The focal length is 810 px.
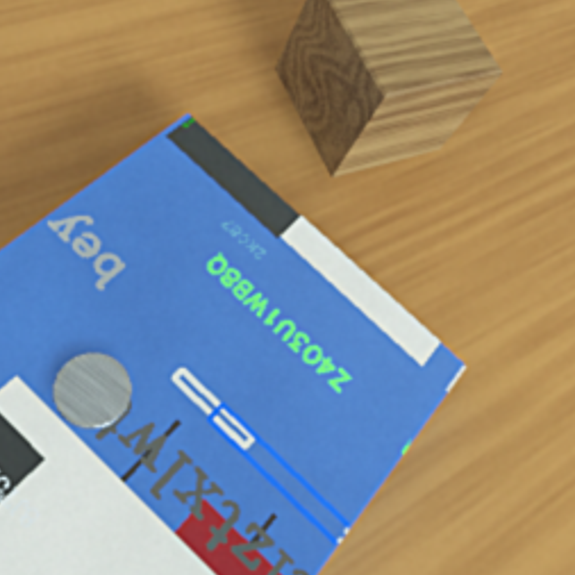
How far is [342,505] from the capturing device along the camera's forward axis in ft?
0.761

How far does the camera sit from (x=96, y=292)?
235 mm

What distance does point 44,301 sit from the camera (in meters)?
0.229

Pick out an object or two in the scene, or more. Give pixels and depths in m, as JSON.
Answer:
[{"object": "block", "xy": [382, 67], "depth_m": 0.264}, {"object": "coin", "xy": [92, 392], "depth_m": 0.221}, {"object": "book", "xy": [26, 535], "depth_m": 0.205}]

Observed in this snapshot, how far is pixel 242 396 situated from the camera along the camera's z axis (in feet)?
0.773

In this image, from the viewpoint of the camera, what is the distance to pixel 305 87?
30.1 cm

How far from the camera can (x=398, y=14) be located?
0.277 meters

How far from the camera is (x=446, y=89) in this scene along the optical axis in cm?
27.5

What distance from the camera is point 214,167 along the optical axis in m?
0.265
